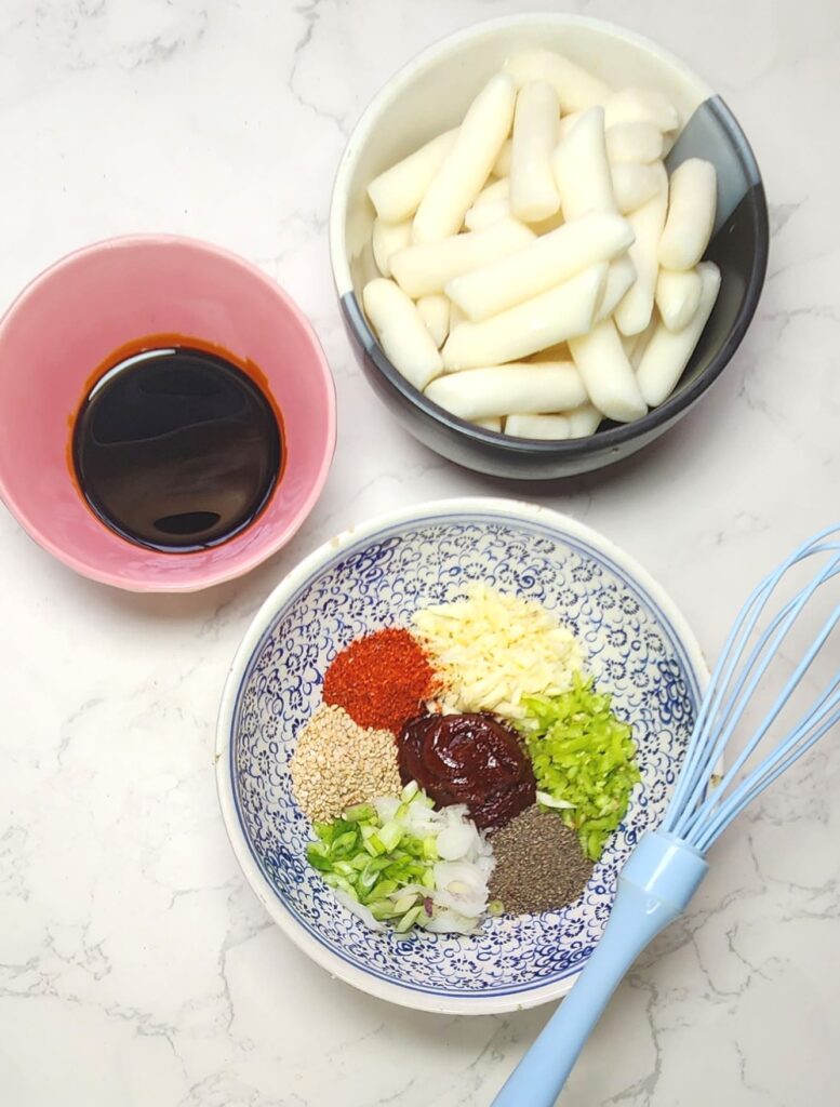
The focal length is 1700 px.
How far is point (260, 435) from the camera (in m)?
0.53
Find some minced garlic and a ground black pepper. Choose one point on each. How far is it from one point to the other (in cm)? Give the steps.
Minced garlic: at (498, 651), depth: about 52.3 cm
Ground black pepper: at (537, 864), depth: about 51.7 cm
Offset in the image plane: about 6.5 cm
Depth offset = 52.3 - 51.7 = 0.6 cm
Total distance = sqrt(offset in the image plane^2 + depth offset^2) = sqrt(6.5^2 + 0.6^2) = 6.5 cm
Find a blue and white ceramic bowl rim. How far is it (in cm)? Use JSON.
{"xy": [241, 678], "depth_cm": 49.2}
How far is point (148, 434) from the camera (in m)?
0.52
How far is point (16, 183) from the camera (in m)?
0.54
